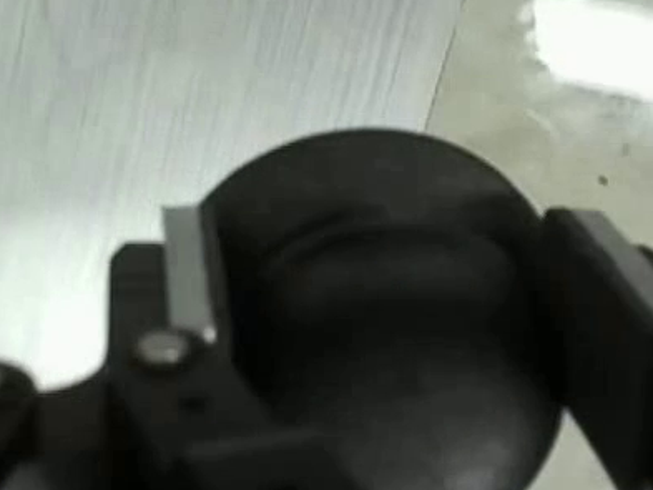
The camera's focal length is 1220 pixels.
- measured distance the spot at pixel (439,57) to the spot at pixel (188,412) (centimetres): 21.9
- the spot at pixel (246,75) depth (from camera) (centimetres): 30.8
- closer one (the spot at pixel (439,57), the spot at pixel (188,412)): spot at pixel (188,412)
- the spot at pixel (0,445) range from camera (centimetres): 10.7
